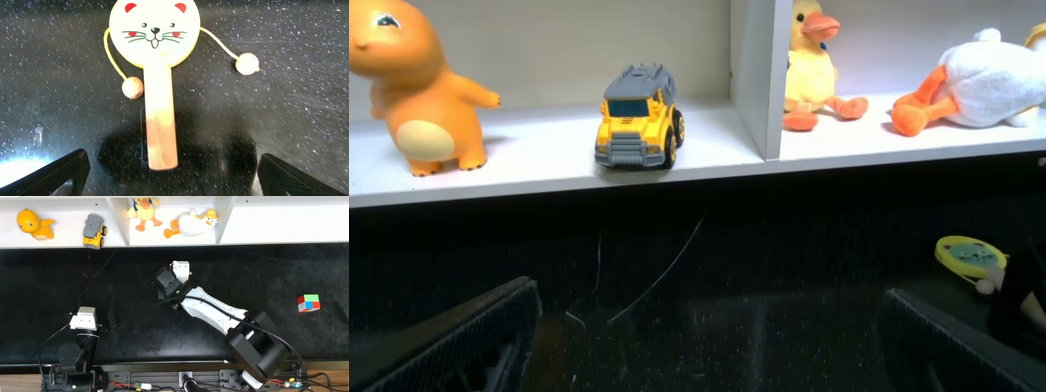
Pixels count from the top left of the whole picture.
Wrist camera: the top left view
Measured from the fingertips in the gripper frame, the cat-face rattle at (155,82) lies 0.9 centimetres left, 4.2 centimetres up and 0.4 centimetres forward.
